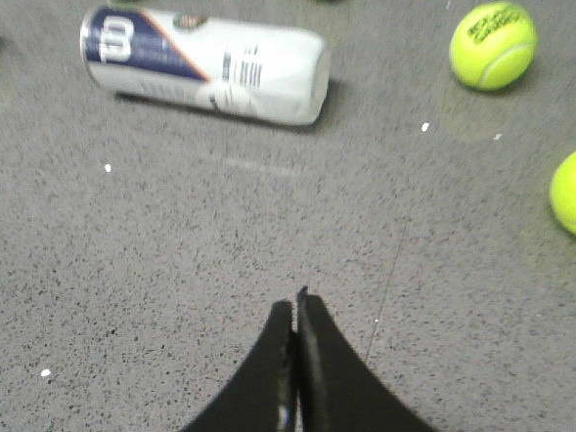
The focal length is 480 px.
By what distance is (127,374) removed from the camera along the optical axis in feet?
0.970

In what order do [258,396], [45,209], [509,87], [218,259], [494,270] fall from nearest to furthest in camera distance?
[258,396] < [494,270] < [218,259] < [45,209] < [509,87]

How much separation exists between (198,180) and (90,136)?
0.119 metres

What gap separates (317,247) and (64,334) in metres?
0.175

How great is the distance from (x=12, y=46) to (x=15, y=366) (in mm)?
384

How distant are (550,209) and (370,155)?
13.5 centimetres

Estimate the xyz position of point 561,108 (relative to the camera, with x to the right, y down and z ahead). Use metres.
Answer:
(0.227, -0.090, 0.395)

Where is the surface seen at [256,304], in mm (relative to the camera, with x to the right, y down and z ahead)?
(-20, 58, 315)

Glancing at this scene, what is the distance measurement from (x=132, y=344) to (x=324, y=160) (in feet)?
0.640

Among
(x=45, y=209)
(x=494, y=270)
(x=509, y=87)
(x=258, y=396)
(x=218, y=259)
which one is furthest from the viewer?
(x=509, y=87)

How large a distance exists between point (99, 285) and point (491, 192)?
11.31 inches

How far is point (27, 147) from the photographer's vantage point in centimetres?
43.0

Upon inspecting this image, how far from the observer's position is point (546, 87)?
0.411 metres

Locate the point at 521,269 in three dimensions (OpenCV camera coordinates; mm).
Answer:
(152, 35, 312)

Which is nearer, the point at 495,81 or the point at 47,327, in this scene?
the point at 47,327

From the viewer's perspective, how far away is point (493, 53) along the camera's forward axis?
0.369m

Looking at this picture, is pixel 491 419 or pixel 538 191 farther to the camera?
pixel 538 191

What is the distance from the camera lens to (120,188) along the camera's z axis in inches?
15.28

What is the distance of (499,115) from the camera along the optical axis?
1.302 feet

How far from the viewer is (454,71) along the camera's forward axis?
1.324ft

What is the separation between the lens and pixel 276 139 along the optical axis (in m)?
0.405

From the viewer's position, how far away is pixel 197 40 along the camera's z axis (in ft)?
1.209

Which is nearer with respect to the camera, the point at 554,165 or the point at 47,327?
the point at 47,327
